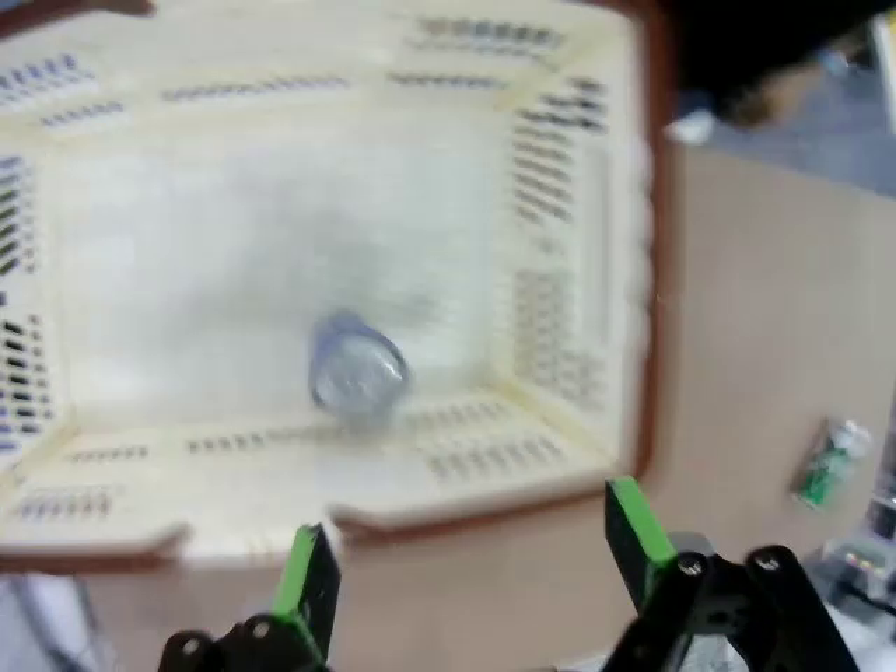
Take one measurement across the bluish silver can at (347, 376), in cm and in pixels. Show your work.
True span ≈ 5.3 cm
Edge pixels: (323, 410), (380, 333)
Span in the image = √((380 − 323)² + (410 − 333)²) = 96 px
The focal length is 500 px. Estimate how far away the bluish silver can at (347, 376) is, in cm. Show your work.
Distance from the camera = focal length × true span ÷ span in the image = 500 × 5.3 ÷ 96 = 27.6 cm
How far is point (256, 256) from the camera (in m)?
0.354
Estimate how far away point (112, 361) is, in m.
0.333
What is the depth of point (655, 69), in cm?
22.7
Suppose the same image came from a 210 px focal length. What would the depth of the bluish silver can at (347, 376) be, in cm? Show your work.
Distance from the camera = focal length × true span ÷ span in the image = 210 × 5.3 ÷ 96 = 11.6 cm
